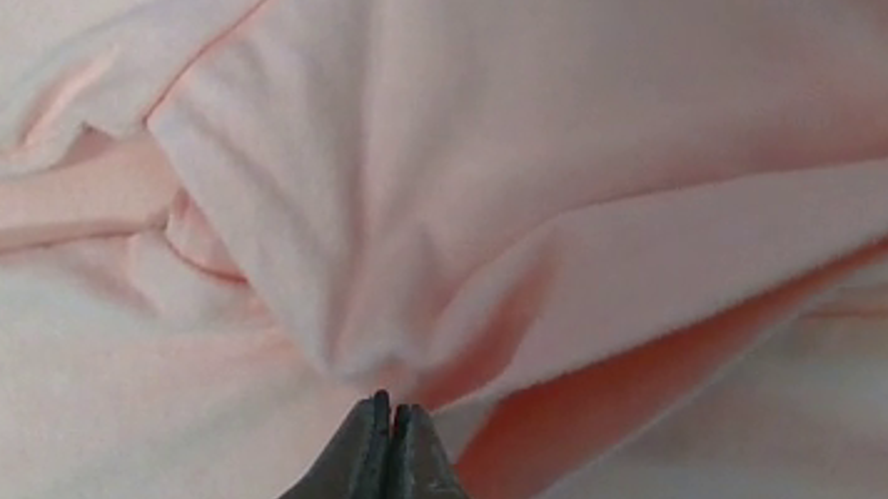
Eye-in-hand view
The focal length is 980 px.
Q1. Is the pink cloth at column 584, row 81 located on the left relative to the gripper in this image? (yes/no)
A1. No.

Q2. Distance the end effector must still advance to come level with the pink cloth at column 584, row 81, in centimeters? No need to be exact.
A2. I'd say 5 centimeters.

